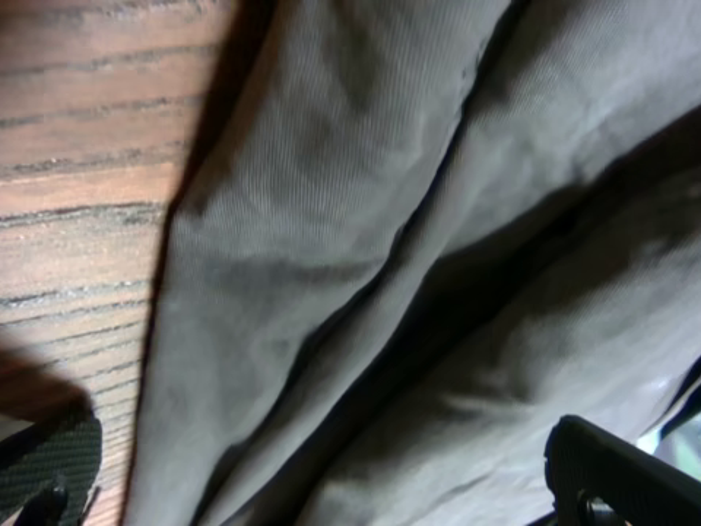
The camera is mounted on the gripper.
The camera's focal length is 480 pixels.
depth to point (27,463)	70 millimeters.
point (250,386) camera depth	102 millimeters.
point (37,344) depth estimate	77 millimeters.
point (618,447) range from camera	78 millimeters.
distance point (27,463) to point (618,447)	93 millimeters.
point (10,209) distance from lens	63 millimeters.
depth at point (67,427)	81 millimeters.
